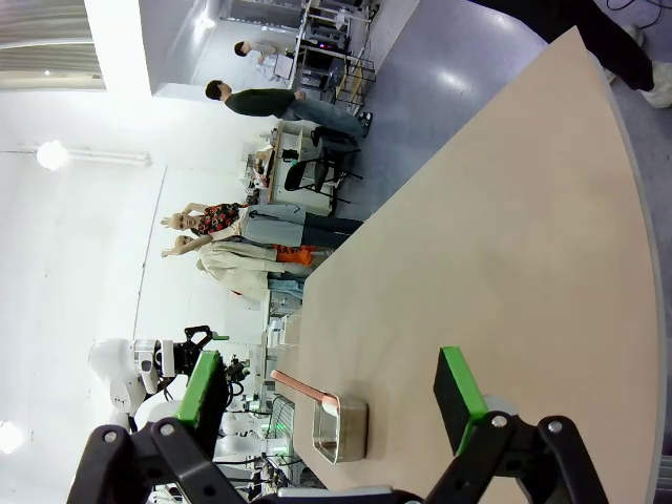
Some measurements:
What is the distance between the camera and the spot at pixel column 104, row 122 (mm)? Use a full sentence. From where the picture was taken, the spot at pixel column 104, row 122 is about 4188 millimetres away.
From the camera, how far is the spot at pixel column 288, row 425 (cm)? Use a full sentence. From where the picture was taken, the spot at pixel column 288, row 425 is about 209.7 centimetres away.
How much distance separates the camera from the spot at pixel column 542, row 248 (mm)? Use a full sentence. Along the camera's viewing axis, the spot at pixel column 542, row 248 is 310 millimetres out.
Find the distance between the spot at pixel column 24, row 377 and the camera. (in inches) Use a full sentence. In this image, the depth of the spot at pixel column 24, row 377 is roughly 145.1 inches.
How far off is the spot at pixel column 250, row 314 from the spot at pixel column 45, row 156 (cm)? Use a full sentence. Taking depth into account, the spot at pixel column 45, row 156 and the spot at pixel column 250, row 314 are 326.1 centimetres apart.
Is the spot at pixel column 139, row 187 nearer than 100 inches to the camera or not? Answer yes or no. No.
